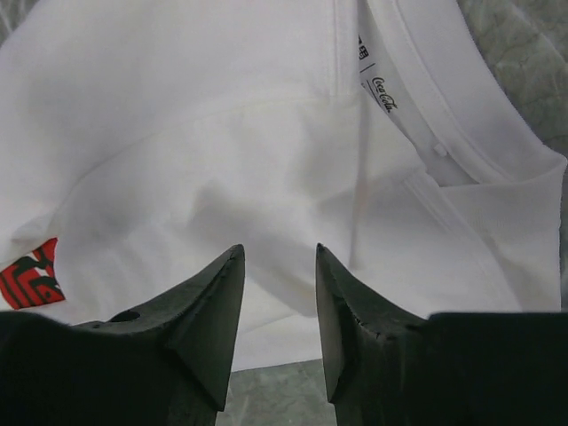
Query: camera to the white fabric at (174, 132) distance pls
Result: About 20.1 cm.
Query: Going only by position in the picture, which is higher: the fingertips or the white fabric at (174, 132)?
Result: The white fabric at (174, 132).
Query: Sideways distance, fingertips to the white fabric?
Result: Left: 6.3 cm.
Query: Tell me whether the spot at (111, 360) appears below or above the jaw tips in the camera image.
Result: Below.
